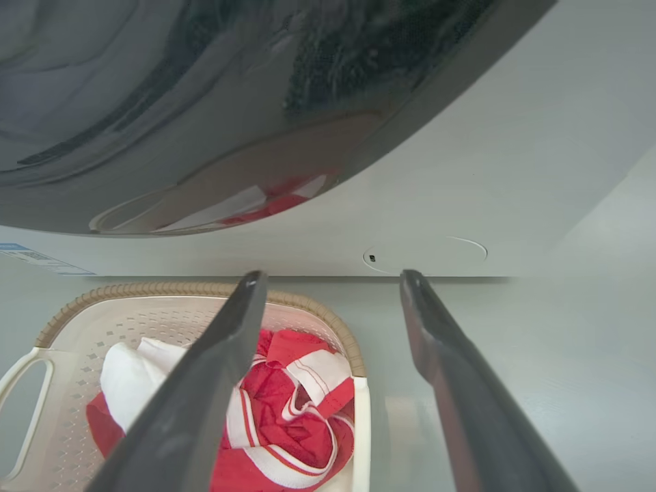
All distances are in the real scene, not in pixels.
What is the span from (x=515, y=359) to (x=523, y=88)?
0.882ft

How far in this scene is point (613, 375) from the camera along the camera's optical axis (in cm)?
28.8

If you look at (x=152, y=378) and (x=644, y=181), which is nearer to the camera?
(x=152, y=378)

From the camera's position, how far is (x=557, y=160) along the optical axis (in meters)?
0.185

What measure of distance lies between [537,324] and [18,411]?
606mm

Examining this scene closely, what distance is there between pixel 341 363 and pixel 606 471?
0.846ft

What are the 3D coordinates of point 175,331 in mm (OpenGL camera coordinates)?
(-144, -81, -320)

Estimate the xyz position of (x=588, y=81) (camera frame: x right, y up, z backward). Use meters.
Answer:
(0.113, 0.072, -0.143)

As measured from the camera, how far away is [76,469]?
0.946 ft

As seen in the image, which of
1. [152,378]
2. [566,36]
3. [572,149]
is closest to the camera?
[566,36]

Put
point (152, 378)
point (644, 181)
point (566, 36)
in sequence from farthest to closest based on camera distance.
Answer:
point (644, 181), point (152, 378), point (566, 36)

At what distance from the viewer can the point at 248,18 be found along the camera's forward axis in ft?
0.375

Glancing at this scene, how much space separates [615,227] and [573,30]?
31.6cm

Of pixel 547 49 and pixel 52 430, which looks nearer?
pixel 547 49

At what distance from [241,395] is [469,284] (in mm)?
256

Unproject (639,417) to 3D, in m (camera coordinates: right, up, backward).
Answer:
(0.282, -0.154, -0.268)

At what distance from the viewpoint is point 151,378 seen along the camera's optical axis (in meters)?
0.264

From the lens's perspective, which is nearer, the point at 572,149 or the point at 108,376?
the point at 572,149

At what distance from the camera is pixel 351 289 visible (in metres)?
0.392

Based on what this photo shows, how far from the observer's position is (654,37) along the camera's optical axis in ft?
0.399

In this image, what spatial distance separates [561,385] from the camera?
296 mm

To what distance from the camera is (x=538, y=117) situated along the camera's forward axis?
162 mm

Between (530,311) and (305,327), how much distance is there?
23.7 centimetres
